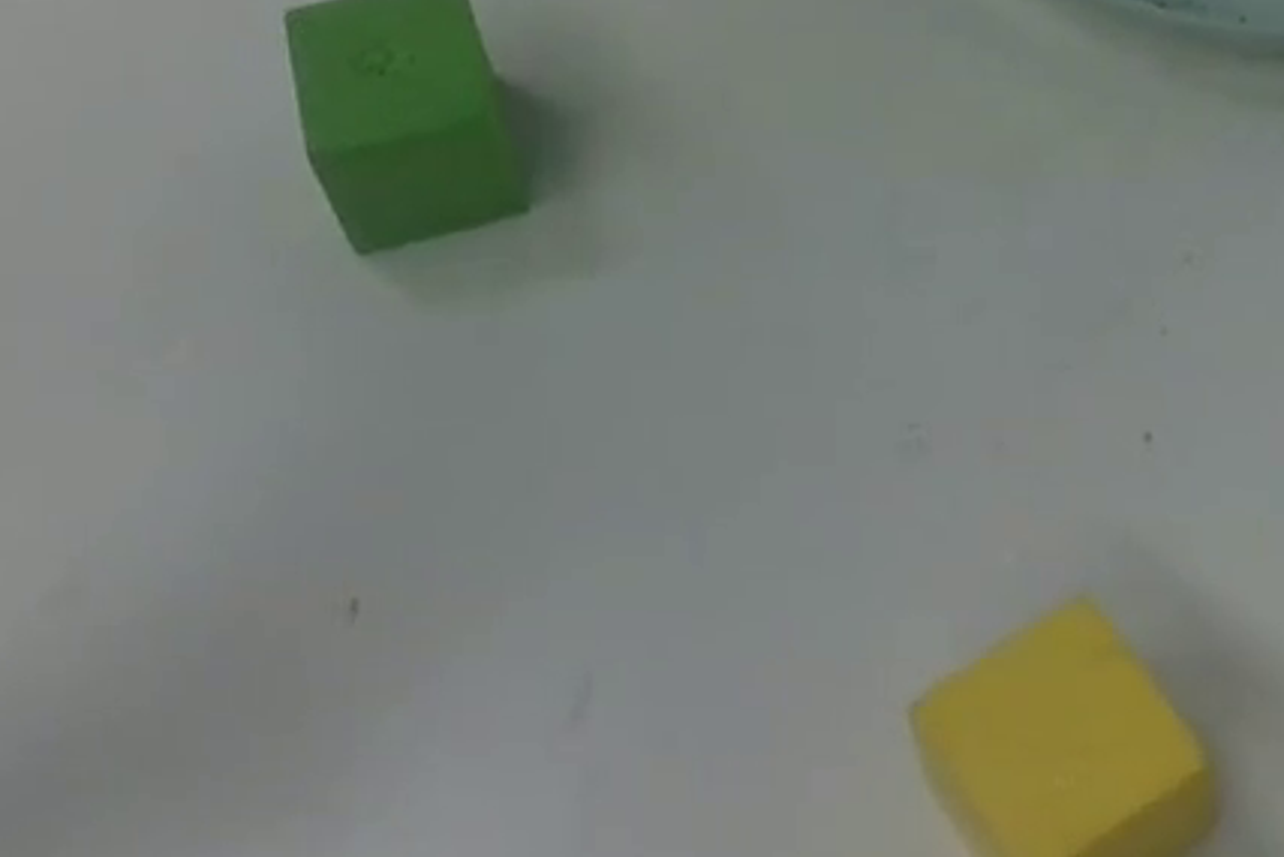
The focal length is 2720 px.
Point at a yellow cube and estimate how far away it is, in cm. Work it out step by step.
Pixel: (1056, 747)
Edge pixels: (964, 834), (1164, 701)
Size in the image = sqrt((1164 - 964)**2 + (834 - 701)**2) = 240 px
Real size ~ 3.8 cm
Depth = focal length * real size / size in the image = 2720 * 3.8 / 240 = 43.1 cm
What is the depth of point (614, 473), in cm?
50.0
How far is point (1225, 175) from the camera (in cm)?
52.1
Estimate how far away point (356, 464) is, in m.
0.505
